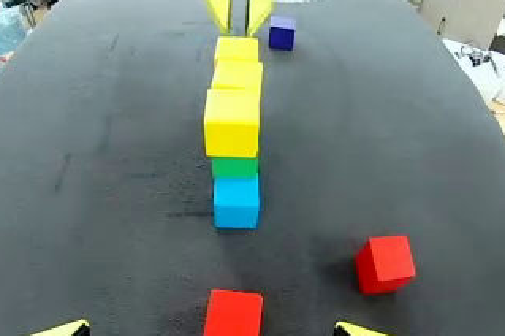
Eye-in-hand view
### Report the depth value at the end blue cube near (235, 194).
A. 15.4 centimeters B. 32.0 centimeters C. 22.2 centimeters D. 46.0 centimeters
C

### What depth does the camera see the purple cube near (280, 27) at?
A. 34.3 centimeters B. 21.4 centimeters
A

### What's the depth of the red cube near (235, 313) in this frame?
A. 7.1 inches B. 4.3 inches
A

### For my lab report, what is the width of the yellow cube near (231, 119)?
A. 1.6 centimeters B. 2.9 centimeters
B

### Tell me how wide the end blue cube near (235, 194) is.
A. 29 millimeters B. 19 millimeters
A

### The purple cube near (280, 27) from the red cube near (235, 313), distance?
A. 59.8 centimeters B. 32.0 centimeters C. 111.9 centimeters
B

